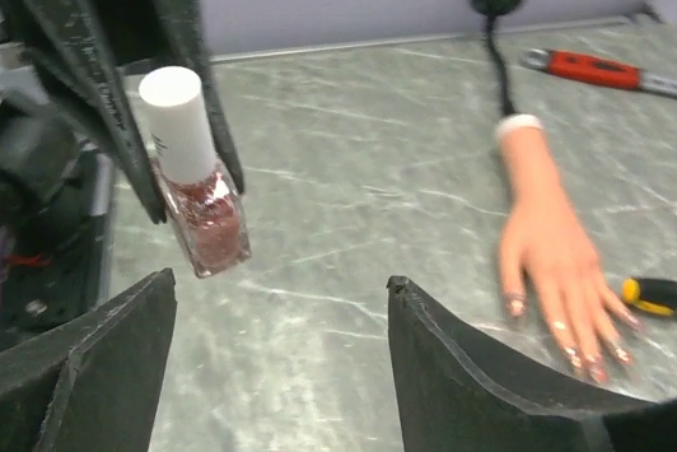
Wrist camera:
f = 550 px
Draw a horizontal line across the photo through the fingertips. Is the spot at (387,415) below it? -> yes
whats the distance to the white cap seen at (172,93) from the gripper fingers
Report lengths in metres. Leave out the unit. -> 0.058
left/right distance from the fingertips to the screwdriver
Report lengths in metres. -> 0.303 to the right
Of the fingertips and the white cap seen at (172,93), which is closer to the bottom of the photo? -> the fingertips
